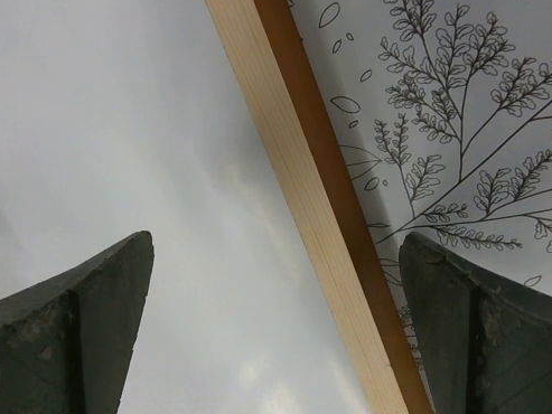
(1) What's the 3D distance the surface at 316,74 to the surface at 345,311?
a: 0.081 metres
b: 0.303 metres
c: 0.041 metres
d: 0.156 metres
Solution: a
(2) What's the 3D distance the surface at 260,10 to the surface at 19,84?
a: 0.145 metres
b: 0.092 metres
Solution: a
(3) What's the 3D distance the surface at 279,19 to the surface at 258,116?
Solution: 0.030 metres
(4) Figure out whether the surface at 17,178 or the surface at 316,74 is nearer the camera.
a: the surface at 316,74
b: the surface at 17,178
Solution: a
